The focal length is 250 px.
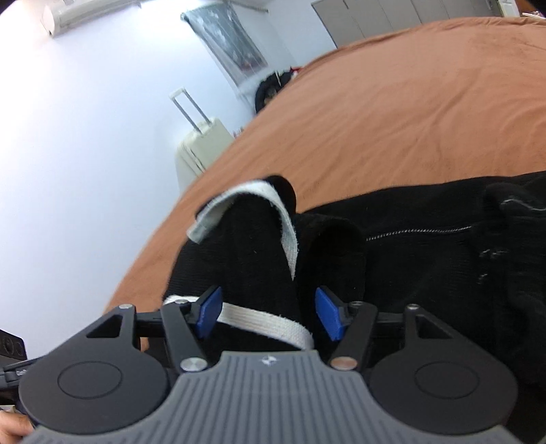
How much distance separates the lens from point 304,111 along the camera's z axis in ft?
1.957

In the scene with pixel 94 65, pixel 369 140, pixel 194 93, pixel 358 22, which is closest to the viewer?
pixel 369 140

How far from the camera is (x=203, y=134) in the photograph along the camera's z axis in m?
1.637

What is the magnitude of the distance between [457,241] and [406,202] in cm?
6.9

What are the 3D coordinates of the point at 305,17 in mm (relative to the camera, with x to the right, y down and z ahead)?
(439, -2954, 2564)

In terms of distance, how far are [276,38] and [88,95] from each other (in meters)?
2.753

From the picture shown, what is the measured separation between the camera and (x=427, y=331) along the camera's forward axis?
74mm

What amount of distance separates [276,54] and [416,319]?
3594 millimetres

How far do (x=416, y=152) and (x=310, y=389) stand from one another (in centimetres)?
32.0

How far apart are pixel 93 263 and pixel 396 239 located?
61.23 inches

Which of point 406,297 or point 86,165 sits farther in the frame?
point 86,165

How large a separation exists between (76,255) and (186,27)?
7.202 ft

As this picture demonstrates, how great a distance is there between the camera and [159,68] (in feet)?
5.146

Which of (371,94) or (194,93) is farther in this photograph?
(194,93)

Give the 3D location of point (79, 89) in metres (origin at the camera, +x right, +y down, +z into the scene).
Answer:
(-1.257, -0.934, 1.100)

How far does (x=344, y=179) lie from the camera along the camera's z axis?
1.065ft

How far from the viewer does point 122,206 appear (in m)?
1.388

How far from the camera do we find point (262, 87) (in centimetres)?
230.5

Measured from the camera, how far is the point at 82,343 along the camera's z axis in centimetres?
5.8

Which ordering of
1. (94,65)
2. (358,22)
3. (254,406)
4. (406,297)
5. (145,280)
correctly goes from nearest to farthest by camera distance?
(254,406) → (406,297) → (145,280) → (94,65) → (358,22)

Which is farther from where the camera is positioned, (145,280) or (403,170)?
(145,280)

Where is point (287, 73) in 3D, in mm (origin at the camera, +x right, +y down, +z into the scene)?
(143, -1676, 2315)

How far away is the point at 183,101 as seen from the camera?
64.73 inches
